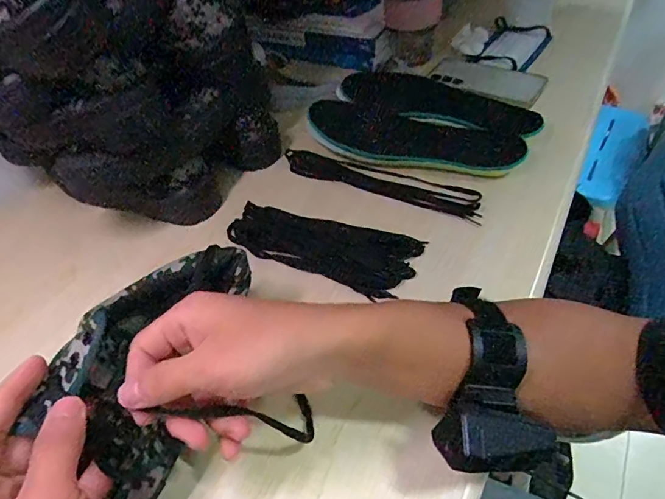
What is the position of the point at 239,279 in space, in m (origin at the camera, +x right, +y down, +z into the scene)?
(-0.069, 0.022, 0.334)

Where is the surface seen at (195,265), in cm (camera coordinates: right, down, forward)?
(-10.0, 1.1, 32.7)

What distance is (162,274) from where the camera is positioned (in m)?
0.318

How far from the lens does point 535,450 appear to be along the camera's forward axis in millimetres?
258

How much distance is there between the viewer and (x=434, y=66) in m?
0.652

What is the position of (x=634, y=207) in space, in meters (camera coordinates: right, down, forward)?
(0.448, -0.062, 0.664)

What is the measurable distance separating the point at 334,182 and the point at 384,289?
16.4 cm

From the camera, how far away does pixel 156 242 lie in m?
0.484

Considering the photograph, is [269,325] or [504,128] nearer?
[269,325]

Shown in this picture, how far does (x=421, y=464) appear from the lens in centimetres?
30.5

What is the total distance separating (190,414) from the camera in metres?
0.257

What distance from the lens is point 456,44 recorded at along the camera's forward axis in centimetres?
72.3

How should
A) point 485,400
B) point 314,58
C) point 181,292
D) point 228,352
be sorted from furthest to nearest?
point 314,58
point 181,292
point 485,400
point 228,352

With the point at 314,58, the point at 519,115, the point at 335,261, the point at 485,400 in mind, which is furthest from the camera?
the point at 314,58

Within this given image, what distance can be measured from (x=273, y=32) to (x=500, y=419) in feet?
2.274

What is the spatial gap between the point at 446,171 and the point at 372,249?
142 millimetres

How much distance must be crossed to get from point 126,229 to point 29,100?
0.535 feet

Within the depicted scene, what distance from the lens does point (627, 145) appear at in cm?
98.9

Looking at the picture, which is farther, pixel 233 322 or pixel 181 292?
pixel 181 292

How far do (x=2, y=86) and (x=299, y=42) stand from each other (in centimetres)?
48.0

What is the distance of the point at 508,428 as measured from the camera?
262mm

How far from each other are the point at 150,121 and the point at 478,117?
359 mm
